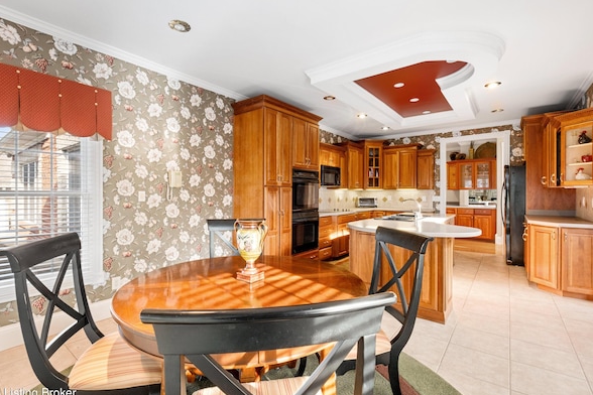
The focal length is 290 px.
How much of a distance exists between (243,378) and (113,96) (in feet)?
9.05

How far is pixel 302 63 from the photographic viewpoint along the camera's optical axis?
3.06 m

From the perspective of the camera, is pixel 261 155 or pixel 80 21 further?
pixel 261 155

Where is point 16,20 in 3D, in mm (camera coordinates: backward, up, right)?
(-2182, 1371, -2172)

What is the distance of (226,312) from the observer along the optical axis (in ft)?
1.92

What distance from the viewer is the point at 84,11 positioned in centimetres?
217

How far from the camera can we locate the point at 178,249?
10.8 ft

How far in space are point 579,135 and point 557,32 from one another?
1.77m

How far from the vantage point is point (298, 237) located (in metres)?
4.25

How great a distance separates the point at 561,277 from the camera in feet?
11.5

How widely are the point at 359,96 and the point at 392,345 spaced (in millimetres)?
3144

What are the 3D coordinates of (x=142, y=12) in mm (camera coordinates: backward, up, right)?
(-2198, 1421, -1185)

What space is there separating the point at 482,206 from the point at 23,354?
8.79m

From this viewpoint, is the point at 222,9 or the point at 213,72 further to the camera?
the point at 213,72

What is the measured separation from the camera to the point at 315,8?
2.17 m

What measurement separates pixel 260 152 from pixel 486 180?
22.8 ft

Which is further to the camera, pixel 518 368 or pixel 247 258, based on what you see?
pixel 518 368

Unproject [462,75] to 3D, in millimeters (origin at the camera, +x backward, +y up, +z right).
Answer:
(-3303, 1358, 1832)

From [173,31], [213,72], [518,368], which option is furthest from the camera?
[213,72]

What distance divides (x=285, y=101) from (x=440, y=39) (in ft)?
7.16

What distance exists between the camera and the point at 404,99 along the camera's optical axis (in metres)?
4.25

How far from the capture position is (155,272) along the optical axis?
163cm

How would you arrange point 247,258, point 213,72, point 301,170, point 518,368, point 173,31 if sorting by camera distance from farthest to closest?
point 301,170 > point 213,72 > point 173,31 > point 518,368 > point 247,258
